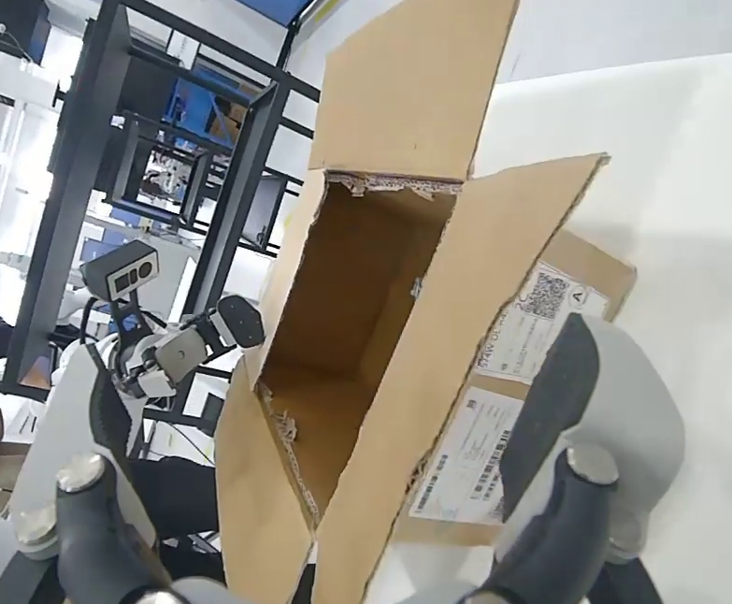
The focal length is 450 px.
### Give the depth of pixel (391, 306) relative to the camera.
The camera is 57.4cm from pixel (391, 306).

### Give the depth of pixel (427, 326) relative to the camera.
The camera is 24.3cm from pixel (427, 326).

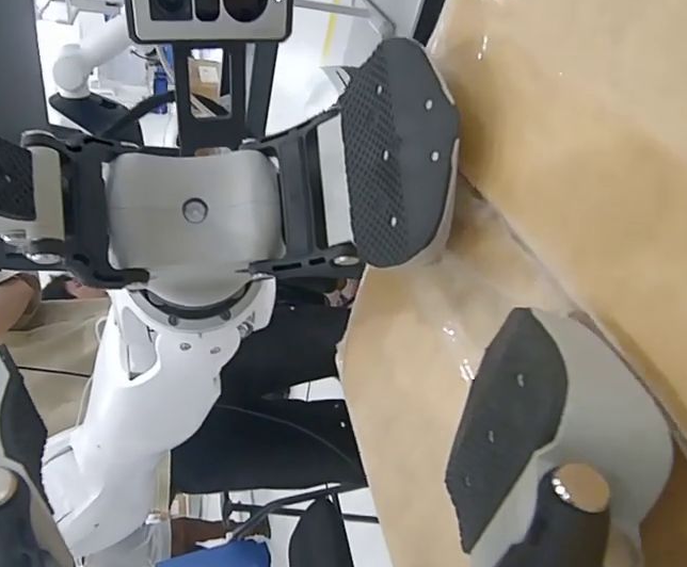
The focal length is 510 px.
### Give the depth of pixel (369, 256) relative to the camera.
The camera is 15.1cm from pixel (369, 256).

### Give the depth of pixel (108, 233) relative to the camera.
The camera is 16.4cm from pixel (108, 233).

